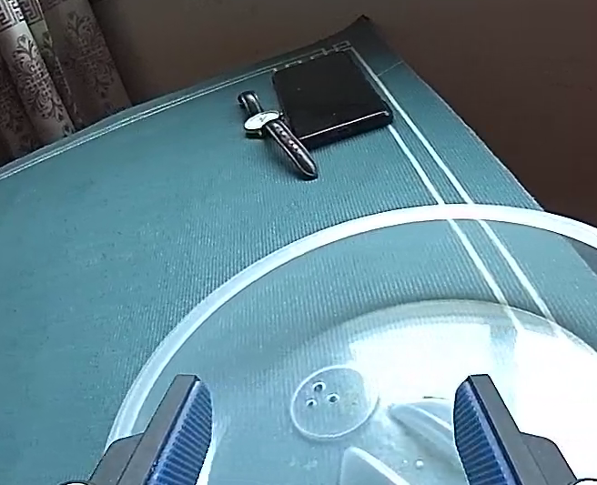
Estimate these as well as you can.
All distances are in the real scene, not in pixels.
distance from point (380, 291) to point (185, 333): 9.2 cm.
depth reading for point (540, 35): 47.4 cm.
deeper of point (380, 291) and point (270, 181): Point (270, 181).
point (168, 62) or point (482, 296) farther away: Point (168, 62).
